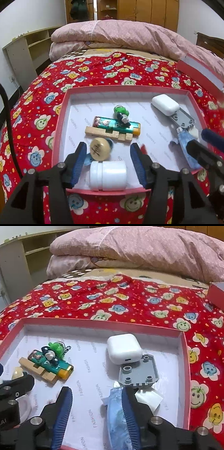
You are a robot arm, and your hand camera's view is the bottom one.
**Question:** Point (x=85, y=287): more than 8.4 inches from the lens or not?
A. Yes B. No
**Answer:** A

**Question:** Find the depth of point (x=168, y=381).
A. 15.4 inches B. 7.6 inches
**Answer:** B

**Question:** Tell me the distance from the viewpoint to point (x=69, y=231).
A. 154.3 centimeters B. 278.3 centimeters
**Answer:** A

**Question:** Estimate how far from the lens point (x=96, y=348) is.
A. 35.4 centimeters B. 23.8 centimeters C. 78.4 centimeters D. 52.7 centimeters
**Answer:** B

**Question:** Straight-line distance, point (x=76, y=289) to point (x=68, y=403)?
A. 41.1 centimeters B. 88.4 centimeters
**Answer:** A

